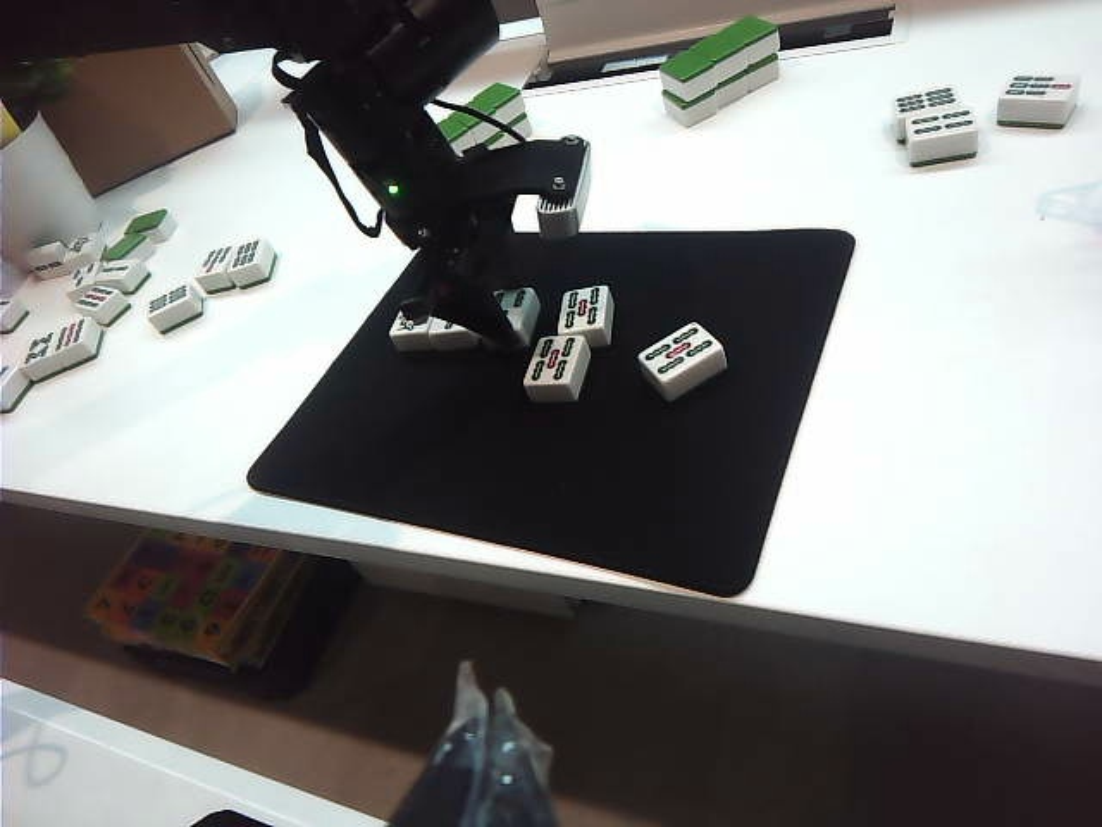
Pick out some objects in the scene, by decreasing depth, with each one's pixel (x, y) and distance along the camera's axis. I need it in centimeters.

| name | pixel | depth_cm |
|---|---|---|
| brown cardboard box | [123, 116] | 99.2 |
| white plant pot | [43, 198] | 89.4 |
| green mahjong tile | [145, 223] | 88.9 |
| white mahjong tile | [12, 310] | 84.2 |
| white mahjong tile | [128, 276] | 81.1 |
| white mahjong tile | [104, 305] | 77.6 |
| white mahjong tile | [212, 276] | 74.4 |
| white mahjong tile | [80, 340] | 73.7 |
| white mahjong tile | [253, 262] | 73.2 |
| white mahjong tile | [14, 383] | 72.8 |
| white mahjong tile | [176, 307] | 72.6 |
| green mahjong tile | [686, 66] | 68.0 |
| white mahjong tile | [932, 100] | 57.0 |
| white mahjong tile | [953, 133] | 53.9 |
| white mahjong tile | [588, 312] | 53.4 |
| white mahjong tile | [1042, 100] | 53.2 |
| white mahjong tile | [557, 369] | 50.4 |
| white mahjong tile | [677, 364] | 47.3 |
| black mat | [622, 478] | 45.5 |

